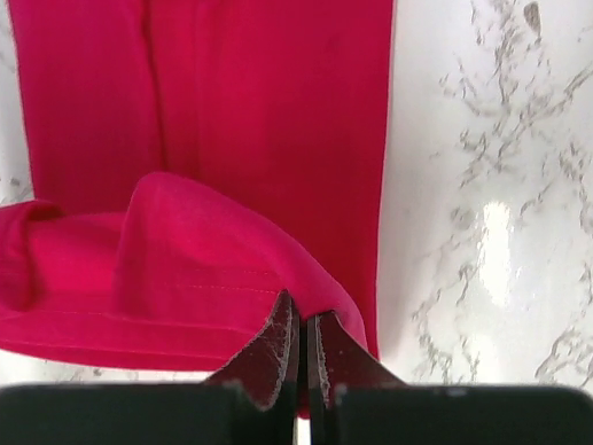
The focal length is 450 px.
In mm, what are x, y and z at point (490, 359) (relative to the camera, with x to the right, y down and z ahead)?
(114, 80, 255)

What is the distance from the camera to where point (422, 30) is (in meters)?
0.236

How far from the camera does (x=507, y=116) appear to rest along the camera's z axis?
0.763 ft

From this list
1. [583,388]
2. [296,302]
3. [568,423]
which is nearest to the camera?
[568,423]

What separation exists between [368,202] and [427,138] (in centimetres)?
4.7

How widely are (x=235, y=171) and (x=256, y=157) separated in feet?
0.050

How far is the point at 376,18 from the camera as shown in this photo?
0.776ft

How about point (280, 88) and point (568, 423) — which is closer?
point (568, 423)

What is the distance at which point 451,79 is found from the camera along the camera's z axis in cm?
23.7

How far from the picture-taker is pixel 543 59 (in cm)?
22.4

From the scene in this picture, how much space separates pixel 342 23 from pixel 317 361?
20.3 cm

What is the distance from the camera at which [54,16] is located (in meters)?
0.283

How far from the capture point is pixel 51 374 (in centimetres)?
34.4

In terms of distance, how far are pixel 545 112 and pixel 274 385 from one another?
219 mm

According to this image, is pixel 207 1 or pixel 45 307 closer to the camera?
pixel 45 307

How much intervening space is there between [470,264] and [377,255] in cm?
5.2

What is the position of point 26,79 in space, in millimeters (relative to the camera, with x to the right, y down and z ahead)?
(-175, -92, 298)

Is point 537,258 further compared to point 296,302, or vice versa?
point 537,258

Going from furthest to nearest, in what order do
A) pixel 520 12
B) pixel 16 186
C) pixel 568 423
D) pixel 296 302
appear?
pixel 16 186 > pixel 520 12 > pixel 296 302 > pixel 568 423

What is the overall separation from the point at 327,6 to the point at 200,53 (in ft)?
0.247

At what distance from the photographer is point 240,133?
0.262m

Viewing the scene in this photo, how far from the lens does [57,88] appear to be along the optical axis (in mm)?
290

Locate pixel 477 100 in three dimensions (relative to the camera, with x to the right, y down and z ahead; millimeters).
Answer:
(96, -64, 235)
